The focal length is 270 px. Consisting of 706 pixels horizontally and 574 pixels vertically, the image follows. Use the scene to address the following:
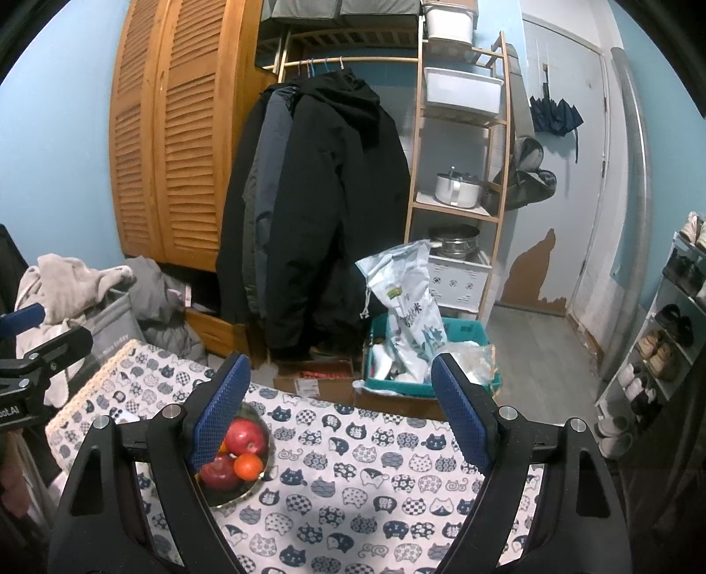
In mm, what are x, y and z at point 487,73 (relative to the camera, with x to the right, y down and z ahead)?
(574, -836, 707)

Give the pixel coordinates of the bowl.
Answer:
[256, 483]

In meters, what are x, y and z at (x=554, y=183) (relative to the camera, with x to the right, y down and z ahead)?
(0.658, -0.316, 0.606)

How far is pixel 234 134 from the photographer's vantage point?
64.9 cm

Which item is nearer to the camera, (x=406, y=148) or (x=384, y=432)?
(x=384, y=432)

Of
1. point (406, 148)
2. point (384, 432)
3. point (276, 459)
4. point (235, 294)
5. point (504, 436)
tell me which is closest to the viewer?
point (504, 436)

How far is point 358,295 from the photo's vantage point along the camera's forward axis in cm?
71.5

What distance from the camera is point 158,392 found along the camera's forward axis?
1.587ft

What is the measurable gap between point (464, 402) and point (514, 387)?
4.151ft

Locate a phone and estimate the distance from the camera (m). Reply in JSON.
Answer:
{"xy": [123, 416], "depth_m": 0.399}

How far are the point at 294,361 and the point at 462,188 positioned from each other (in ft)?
2.643

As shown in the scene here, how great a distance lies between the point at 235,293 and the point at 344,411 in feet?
1.562

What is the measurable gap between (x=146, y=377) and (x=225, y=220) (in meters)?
0.472

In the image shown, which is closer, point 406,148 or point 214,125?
point 214,125

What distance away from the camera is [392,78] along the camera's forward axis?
84.2 centimetres

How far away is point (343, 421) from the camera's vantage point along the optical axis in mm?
467

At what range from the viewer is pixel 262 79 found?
0.668 metres

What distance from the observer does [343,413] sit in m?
0.480

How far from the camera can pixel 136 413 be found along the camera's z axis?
423mm
